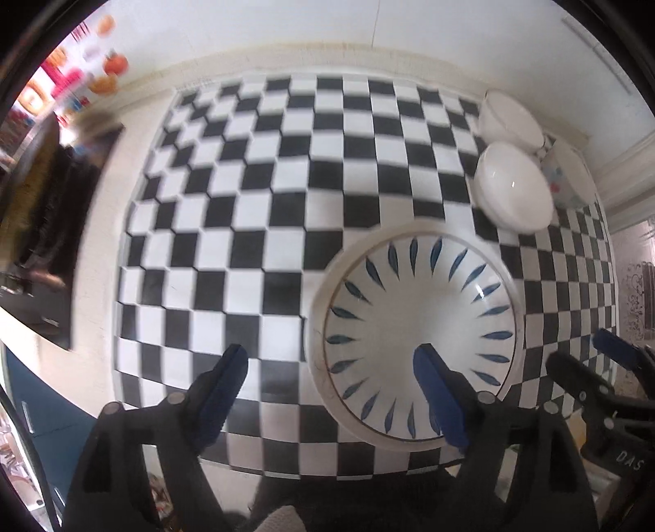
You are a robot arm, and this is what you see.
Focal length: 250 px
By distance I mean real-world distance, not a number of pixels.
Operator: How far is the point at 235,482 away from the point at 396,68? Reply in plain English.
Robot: Straight-line distance, the point at 235,482 to the point at 396,68: 651 mm.
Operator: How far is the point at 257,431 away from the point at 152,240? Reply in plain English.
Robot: Straight-line distance, the point at 257,431 to the point at 152,240: 271 mm.
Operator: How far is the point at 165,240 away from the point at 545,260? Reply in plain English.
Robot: Straight-line distance, the point at 165,240 to the point at 545,260: 540 mm.
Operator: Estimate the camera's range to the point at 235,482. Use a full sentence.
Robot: The z-distance from the camera to the point at 235,482 is 219 mm.
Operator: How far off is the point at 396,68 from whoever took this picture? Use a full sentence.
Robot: The z-distance from the camera to the point at 396,68 is 299 mm.
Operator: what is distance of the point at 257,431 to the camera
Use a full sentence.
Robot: From the viewpoint of this photo, the point at 257,431 is 235 mm away.
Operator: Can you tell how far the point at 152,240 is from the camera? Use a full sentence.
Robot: The point at 152,240 has a depth from the camera of 266 mm.
